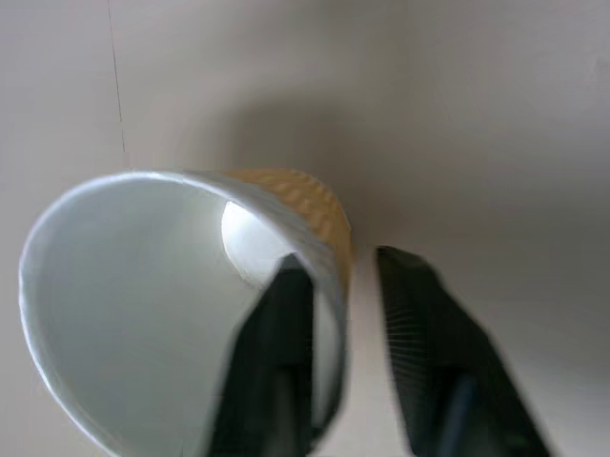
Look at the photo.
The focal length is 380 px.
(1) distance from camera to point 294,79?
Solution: 148 mm
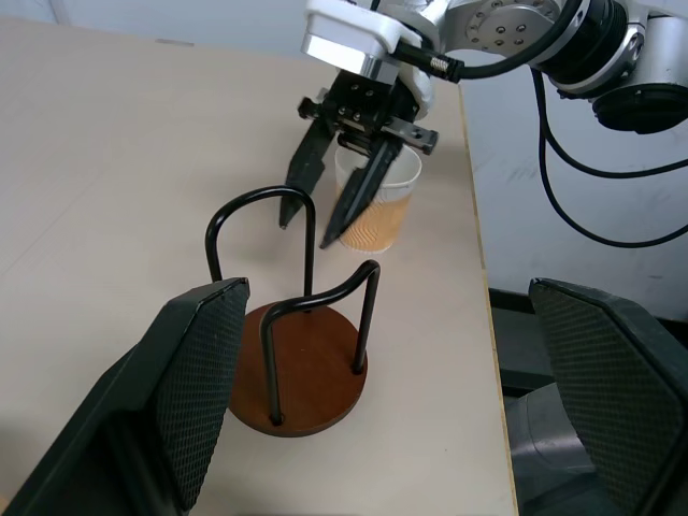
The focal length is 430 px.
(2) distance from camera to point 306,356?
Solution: 285 mm
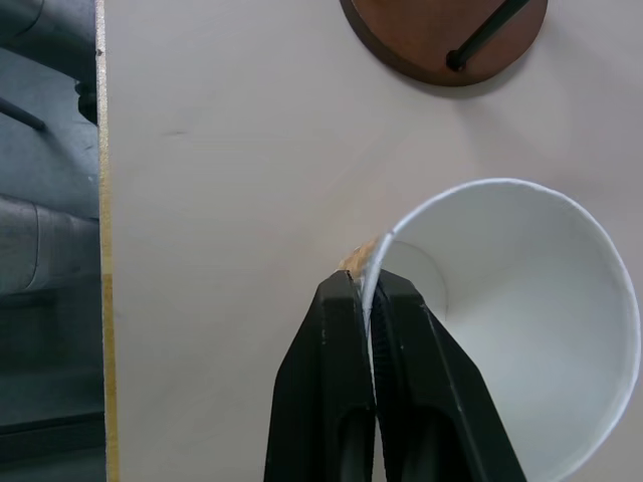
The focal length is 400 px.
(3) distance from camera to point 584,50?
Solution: 204 mm
